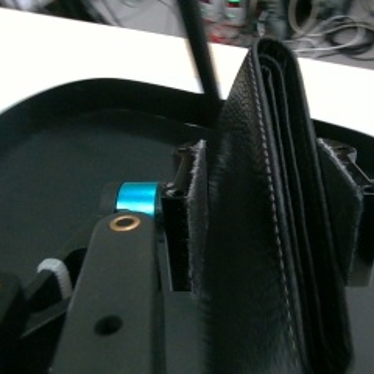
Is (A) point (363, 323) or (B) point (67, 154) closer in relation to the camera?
(A) point (363, 323)

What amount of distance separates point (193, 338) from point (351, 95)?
0.191 metres

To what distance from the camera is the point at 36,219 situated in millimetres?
219

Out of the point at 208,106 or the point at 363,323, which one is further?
the point at 208,106

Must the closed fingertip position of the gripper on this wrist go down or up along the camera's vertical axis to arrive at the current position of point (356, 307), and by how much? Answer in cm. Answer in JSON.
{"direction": "down", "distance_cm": 4.8}

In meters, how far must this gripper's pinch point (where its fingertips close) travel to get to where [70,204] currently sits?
0.145

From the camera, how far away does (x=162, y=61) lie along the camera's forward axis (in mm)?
296

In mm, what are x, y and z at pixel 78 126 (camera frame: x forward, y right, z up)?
(262, -78, 44)

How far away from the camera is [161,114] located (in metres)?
0.240

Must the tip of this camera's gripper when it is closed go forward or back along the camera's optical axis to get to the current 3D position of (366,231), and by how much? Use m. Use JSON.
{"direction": "back", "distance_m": 0.033}

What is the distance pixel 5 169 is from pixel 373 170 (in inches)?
9.35

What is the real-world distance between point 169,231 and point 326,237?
39 mm

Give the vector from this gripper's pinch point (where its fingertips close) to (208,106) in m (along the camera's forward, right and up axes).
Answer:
(0.084, -0.012, 0.052)

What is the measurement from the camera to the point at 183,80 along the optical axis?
0.274 m

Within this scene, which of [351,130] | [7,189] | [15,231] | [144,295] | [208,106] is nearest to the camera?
[144,295]

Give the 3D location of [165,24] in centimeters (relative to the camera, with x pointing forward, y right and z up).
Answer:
(141.2, -8.2, 67.0)

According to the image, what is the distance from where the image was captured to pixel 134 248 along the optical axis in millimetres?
69

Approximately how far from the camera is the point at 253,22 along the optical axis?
1353 mm

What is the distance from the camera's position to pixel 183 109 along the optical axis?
0.225 meters

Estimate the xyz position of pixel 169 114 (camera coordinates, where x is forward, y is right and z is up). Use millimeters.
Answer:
(236, -11, 50)

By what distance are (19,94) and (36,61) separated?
0.160 ft

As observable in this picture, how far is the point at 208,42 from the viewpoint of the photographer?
0.529 feet

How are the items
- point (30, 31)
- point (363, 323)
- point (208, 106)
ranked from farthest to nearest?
point (30, 31) > point (208, 106) > point (363, 323)

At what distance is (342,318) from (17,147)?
0.246 meters

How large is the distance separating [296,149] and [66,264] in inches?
2.60

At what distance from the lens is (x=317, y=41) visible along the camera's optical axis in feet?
4.336

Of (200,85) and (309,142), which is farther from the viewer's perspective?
(200,85)
